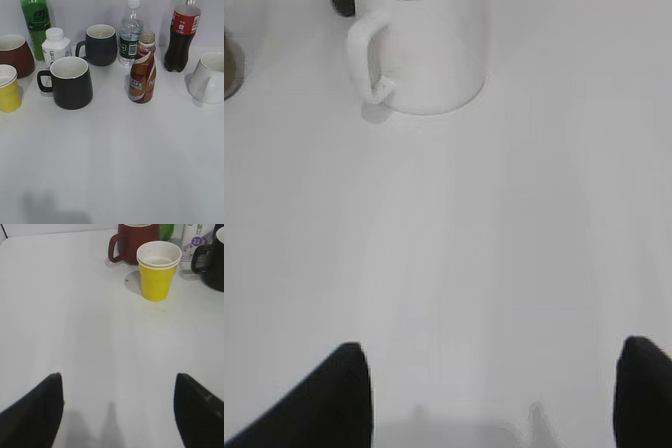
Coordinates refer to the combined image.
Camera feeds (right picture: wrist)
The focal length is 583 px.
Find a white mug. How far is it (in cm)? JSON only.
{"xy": [423, 54], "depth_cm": 36.2}
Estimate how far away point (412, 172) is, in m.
0.37
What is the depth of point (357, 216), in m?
0.35
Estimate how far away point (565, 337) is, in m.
0.30
